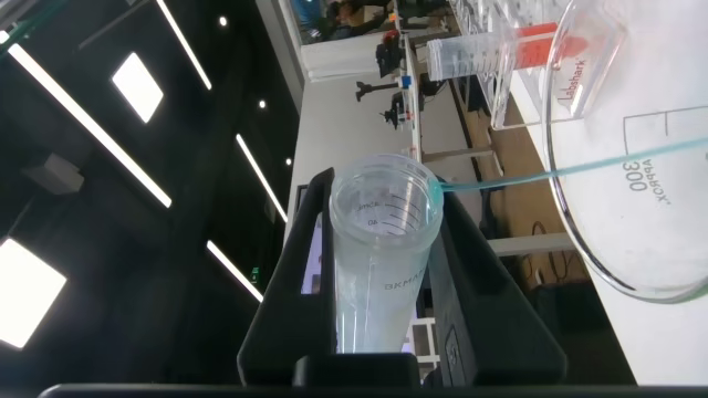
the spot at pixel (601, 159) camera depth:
0.28 m
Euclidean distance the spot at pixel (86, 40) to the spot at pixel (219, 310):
3.11 m
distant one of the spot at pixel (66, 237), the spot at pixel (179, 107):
The spot at pixel (179, 107)
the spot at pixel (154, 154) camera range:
3.77 m
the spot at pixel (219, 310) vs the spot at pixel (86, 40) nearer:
The spot at pixel (86, 40)
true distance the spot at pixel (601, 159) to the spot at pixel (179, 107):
4.54 m
